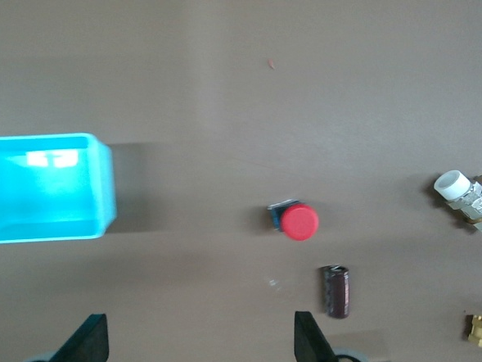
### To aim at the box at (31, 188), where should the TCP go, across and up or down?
Translate 8.9 inches to the left and 2.2 inches up.

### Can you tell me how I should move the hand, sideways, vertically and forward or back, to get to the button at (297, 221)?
The fingertips need to go 3.4 inches to the right, 1.0 inches up and 6.6 inches forward.

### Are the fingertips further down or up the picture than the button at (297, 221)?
In the picture, the fingertips appear further down.

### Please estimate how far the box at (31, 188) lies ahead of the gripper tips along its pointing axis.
It's 9.1 inches.

